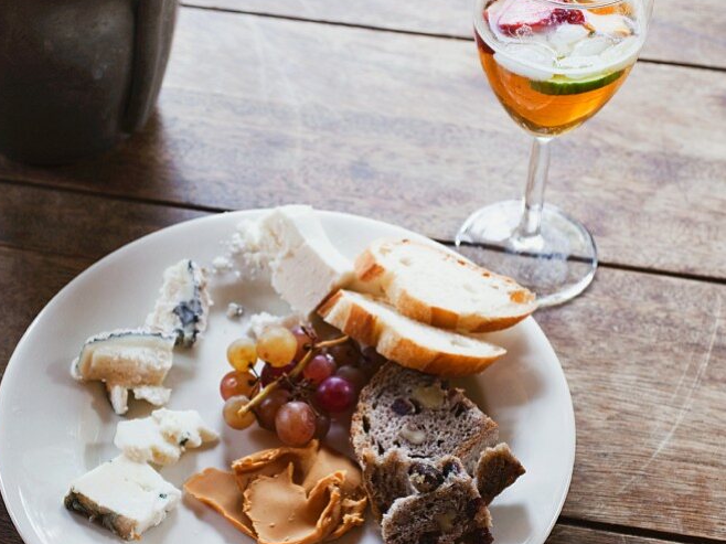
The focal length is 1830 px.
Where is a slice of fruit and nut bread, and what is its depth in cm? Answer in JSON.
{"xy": [424, 436], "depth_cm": 80.0}
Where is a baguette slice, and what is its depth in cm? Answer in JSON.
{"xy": [406, 337], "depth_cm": 82.2}
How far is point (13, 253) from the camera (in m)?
0.932
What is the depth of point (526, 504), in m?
0.780
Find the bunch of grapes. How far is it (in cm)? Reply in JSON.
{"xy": [292, 383], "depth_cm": 82.9}
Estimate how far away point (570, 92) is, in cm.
84.4
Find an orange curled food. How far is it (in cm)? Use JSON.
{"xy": [286, 496], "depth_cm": 79.0}
